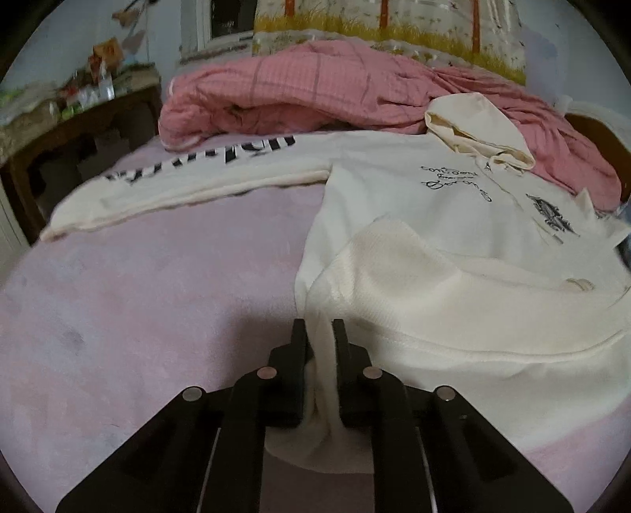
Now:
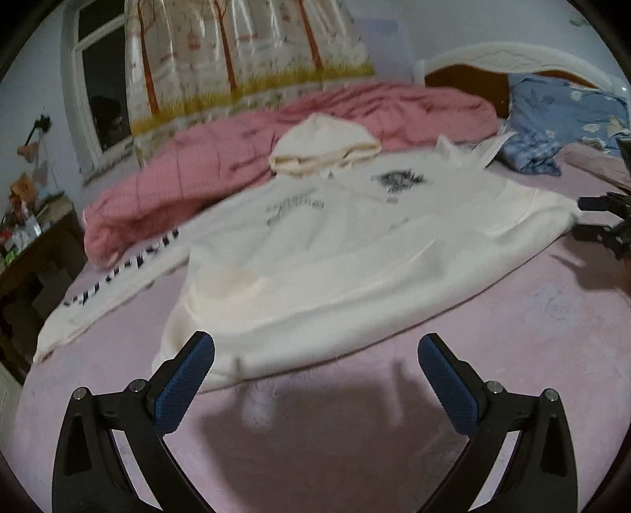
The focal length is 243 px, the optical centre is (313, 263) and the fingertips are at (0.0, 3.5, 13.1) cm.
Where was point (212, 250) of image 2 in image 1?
[365, 187]
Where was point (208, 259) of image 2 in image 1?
[359, 196]
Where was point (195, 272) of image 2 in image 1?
[342, 210]
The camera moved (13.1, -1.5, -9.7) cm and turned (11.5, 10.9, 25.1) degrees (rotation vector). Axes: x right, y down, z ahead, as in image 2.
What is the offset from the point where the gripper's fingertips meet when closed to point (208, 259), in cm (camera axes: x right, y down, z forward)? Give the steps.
In image 1: (359, 196)
Lens distortion: too large to triangulate
Depth by eye ~ 32.0 cm
Right of the camera ~ -14.8 cm
Down from the camera ~ -0.6 cm
Offset = (right, down, depth) - fingertips = (-14.8, -0.6, 32.0) - (0.0, 3.5, 13.1) = (-14.8, -4.1, 18.9) cm
Between the fingers? no
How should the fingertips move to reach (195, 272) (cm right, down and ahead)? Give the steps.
In image 1: (342, 210)
Lens distortion: too large to triangulate
Depth by eye ~ 29.4 cm
Right of the camera ~ -15.6 cm
Down from the camera ~ 1.3 cm
Offset = (right, down, depth) - fingertips = (-15.6, 1.3, 29.4) - (0.0, 3.5, 13.1) = (-15.6, -2.2, 16.3) cm
Between the fingers? no
